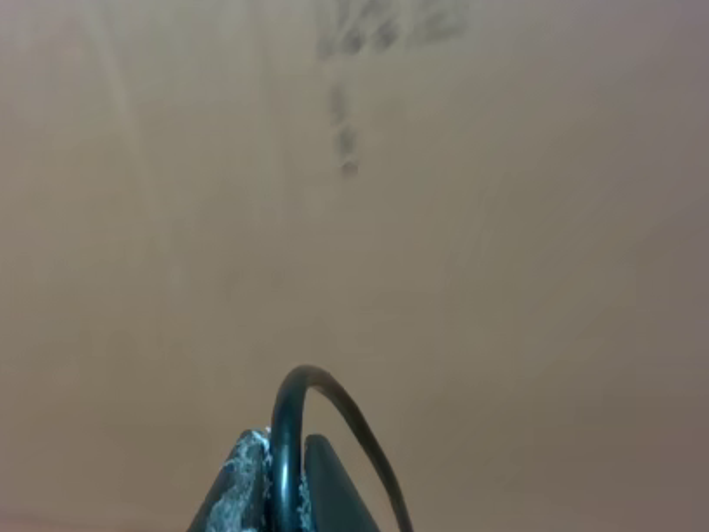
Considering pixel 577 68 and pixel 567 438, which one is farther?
pixel 567 438

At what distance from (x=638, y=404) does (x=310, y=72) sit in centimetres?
42.0

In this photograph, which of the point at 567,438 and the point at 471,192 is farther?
the point at 567,438

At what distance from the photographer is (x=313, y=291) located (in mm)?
541

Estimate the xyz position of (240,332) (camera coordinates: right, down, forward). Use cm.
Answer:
(-11.9, 6.9, 57.9)

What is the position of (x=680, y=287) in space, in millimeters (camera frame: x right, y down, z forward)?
(263, 17, 484)

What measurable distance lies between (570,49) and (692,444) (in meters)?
0.389

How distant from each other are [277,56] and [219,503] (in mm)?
421

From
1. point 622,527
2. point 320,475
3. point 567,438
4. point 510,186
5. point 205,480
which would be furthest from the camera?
point 205,480

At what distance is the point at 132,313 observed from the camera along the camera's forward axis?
59.1 centimetres

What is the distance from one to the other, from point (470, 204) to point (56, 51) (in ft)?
1.246

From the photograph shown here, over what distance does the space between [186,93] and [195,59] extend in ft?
0.095

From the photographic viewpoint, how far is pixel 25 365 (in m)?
0.664

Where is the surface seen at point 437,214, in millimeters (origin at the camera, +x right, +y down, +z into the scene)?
(68, -43, 484)

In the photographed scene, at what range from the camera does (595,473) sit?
59.6 centimetres

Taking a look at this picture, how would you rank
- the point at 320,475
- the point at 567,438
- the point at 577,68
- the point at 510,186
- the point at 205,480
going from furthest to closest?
the point at 205,480, the point at 567,438, the point at 510,186, the point at 577,68, the point at 320,475

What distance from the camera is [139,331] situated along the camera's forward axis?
0.602 meters

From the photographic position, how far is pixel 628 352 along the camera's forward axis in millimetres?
521

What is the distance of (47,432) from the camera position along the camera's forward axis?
28.34 inches

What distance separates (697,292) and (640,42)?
210 mm

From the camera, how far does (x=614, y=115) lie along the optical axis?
0.425 m

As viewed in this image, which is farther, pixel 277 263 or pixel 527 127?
pixel 277 263

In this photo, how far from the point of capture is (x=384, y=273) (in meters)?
0.519
